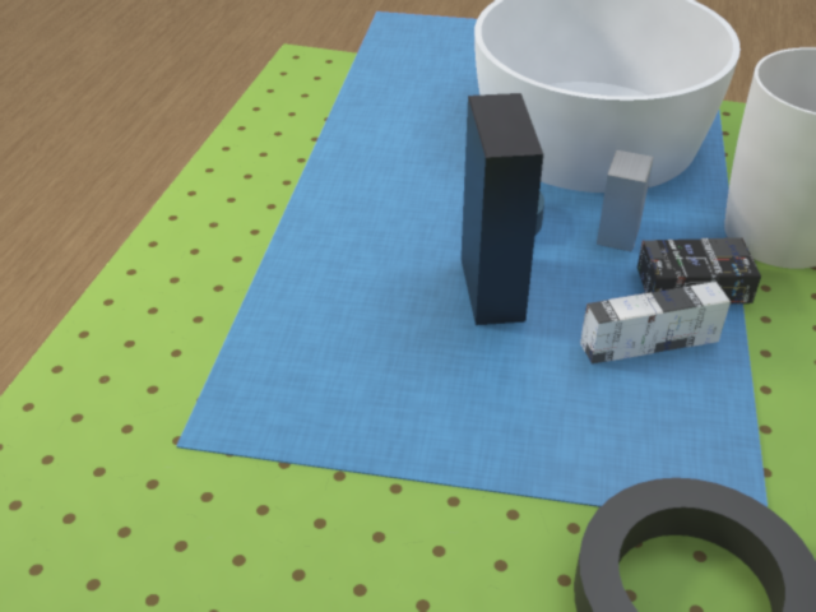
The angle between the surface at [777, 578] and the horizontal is 88 deg.
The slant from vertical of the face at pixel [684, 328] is 0 deg.
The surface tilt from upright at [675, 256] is 90 deg.
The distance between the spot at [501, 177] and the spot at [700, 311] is 15 cm.
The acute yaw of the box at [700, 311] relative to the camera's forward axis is 77 deg.
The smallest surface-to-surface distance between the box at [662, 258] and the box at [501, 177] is 8 cm.
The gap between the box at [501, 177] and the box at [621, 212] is 6 cm.
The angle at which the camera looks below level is 42 deg.
